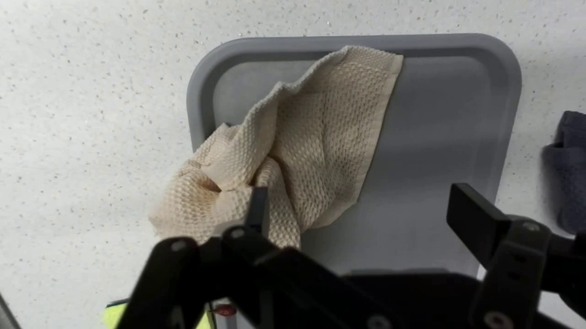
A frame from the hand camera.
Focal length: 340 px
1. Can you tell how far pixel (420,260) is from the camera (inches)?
Roughly 15.3 in.
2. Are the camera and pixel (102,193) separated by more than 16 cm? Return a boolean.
True
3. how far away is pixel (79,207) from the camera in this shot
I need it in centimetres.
Approximately 32.5 cm.
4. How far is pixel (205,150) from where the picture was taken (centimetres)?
28.9 cm.
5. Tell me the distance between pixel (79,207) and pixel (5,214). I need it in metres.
About 0.069 m apart.
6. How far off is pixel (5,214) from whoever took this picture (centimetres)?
Close to 32.2 cm.
